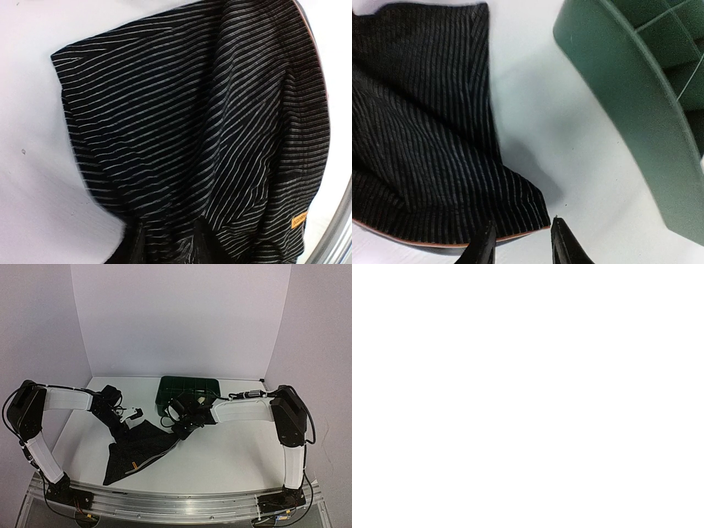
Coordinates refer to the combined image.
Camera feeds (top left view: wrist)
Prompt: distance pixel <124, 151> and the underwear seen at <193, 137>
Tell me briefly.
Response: Estimated: 47 mm.

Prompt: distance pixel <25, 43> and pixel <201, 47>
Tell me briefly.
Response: Estimated: 147 mm.

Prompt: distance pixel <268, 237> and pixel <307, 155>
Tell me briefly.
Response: Estimated: 76 mm.

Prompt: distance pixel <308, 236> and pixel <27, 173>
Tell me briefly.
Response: Estimated: 295 mm.

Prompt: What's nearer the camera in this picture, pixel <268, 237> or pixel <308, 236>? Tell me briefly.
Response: I'd say pixel <268, 237>.

